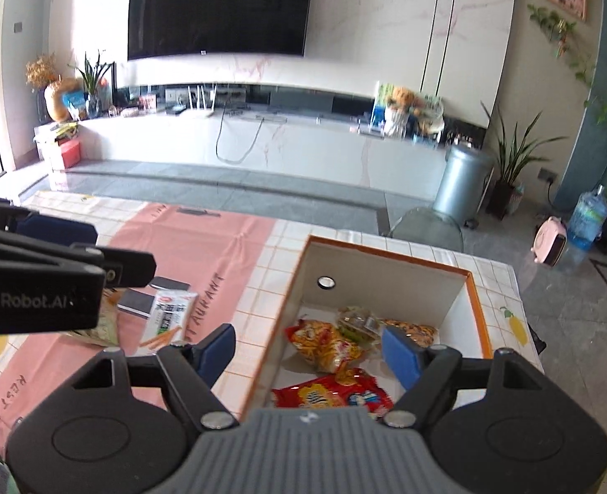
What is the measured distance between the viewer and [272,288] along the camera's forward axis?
0.448 meters

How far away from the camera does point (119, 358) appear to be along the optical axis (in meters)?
0.073

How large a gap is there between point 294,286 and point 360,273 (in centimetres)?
9.2

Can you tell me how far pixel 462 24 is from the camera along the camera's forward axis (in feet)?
4.149

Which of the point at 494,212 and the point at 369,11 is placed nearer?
the point at 369,11

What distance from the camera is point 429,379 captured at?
0.231 ft

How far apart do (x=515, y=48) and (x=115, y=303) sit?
87.03 inches

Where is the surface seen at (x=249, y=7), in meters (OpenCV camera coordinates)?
(-0.308, -1.326, 1.327)

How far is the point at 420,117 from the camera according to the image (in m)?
1.594

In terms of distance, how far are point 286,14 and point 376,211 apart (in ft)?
3.904

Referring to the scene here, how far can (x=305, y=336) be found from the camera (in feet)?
1.077

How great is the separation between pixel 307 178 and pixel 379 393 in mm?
1534

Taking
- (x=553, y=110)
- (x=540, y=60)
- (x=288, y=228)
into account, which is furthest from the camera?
(x=553, y=110)

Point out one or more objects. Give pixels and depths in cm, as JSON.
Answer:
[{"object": "yellow-red bag", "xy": [327, 345], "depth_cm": 32.2}, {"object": "white snack packet", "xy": [169, 315], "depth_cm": 37.4}, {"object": "red packet", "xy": [335, 394], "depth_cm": 29.4}, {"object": "orange box", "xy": [479, 309], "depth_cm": 29.7}]

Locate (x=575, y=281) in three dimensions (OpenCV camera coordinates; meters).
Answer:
(1.485, 0.177, 1.206)

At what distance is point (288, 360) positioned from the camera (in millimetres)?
349

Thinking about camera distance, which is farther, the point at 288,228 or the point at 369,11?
the point at 369,11

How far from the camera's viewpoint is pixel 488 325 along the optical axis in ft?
1.372
